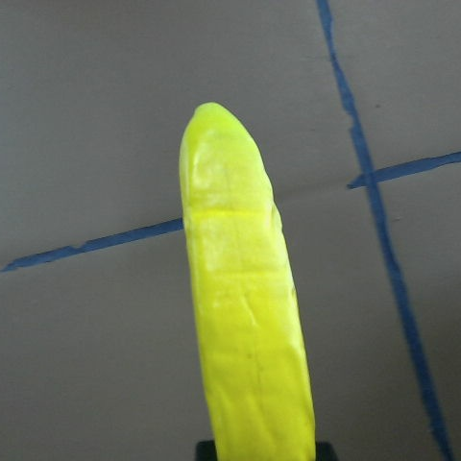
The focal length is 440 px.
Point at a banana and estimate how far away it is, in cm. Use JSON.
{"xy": [247, 319], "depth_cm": 13.9}
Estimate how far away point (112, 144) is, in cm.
42.4
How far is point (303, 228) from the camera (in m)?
0.363
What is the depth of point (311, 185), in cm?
36.7
